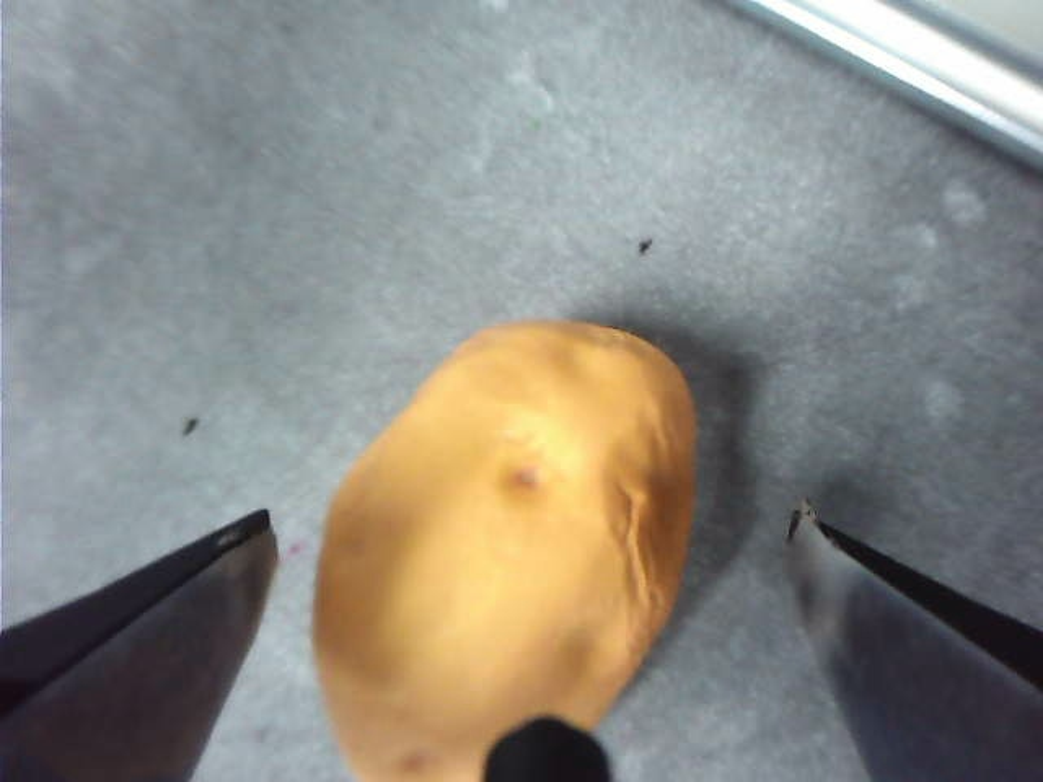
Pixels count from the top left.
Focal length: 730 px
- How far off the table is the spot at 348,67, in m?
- Its height is 0.00 meters.
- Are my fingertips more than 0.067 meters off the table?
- No
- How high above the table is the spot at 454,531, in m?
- It's 0.06 meters up.
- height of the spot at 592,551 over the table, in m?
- Its height is 0.06 meters.
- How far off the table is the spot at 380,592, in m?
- It's 0.06 meters up.
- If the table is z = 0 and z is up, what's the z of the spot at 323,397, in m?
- It's 0.00 meters up.
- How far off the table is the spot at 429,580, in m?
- It's 0.06 meters up.
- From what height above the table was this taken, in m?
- It's 0.17 meters up.
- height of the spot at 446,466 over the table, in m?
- Its height is 0.06 meters.
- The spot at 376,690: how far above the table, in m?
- Its height is 0.06 meters.
